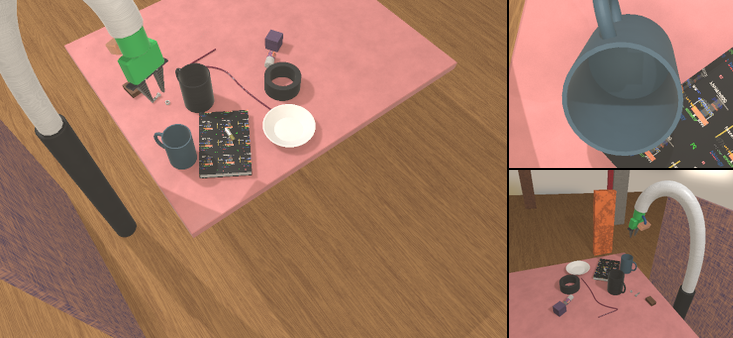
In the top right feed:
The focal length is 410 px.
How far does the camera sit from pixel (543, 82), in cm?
36.6 cm.
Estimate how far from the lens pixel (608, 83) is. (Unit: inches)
Its depth is about 14.1 in.
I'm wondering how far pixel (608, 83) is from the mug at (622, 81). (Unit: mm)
My estimate is 12 mm.
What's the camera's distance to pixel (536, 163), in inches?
Roughly 15.4 in from the viewpoint.
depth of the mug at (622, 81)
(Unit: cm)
Approximately 35.6 cm.
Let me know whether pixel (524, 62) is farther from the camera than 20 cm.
Yep
